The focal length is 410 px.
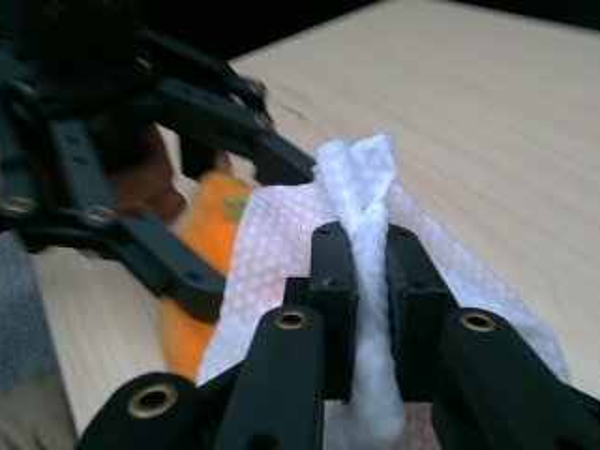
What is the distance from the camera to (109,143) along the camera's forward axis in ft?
0.553

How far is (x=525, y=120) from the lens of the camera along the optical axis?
34.7cm

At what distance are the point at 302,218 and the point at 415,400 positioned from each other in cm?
6.3

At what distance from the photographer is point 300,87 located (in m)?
0.460

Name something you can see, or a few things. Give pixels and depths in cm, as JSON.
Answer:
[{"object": "white wipe", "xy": [364, 197], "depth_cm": 12.4}]

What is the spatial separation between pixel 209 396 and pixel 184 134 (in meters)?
0.134

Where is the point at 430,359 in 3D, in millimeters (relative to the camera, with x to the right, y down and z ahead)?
(24, 25, 75)

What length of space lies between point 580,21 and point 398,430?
67.46 inches

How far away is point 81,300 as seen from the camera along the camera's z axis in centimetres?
27.9

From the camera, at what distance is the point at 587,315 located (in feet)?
0.688

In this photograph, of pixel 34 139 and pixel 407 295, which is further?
pixel 34 139

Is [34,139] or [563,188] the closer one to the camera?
[34,139]

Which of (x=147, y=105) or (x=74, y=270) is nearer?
(x=147, y=105)

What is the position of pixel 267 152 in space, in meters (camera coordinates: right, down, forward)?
(-0.013, -0.029, 0.162)

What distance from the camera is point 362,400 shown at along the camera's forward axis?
77 millimetres

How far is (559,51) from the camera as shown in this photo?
1.407 feet

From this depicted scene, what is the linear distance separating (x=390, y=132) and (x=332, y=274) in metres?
0.312

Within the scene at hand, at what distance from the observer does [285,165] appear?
157mm
